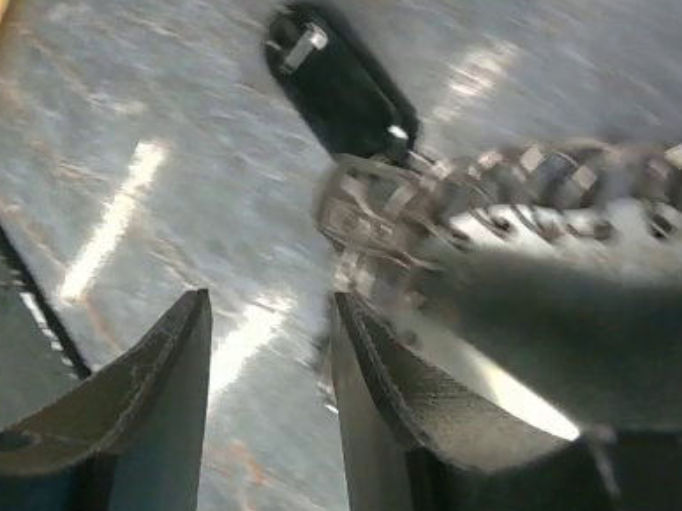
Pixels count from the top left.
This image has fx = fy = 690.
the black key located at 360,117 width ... 2.2 cm
